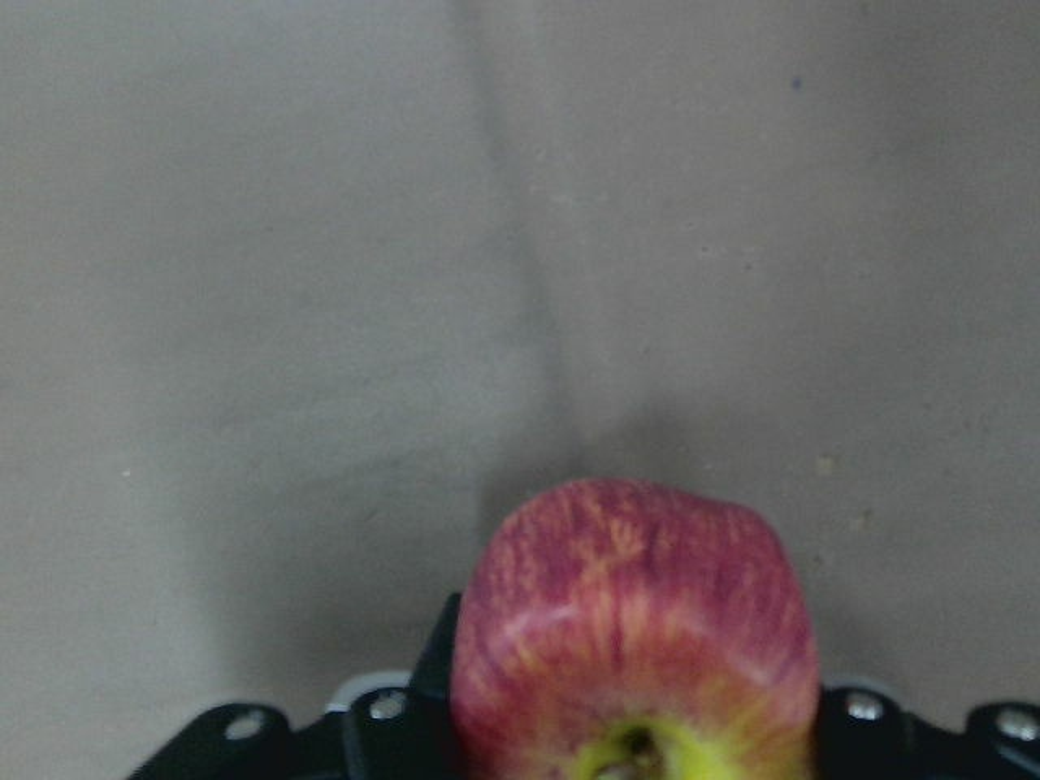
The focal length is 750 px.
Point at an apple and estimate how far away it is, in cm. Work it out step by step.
Location: (637, 645)
Endpoints: (457, 629), (810, 629)
Size in pixels = 810 − 457 = 353 px
Real size ≈ 5.2 cm
Distance = focal length × real size ÷ size in pixels = 750 × 5.2 ÷ 353 = 11.0 cm
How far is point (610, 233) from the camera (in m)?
0.15
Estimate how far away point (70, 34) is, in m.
0.17
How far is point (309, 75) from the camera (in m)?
0.16
